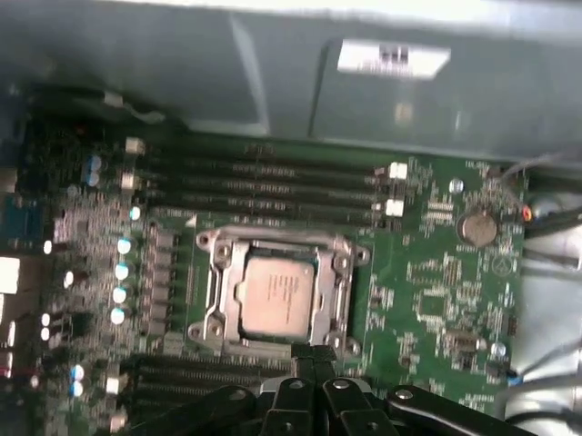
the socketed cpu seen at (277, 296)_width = 4.5 cm
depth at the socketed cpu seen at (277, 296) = 21.1 cm
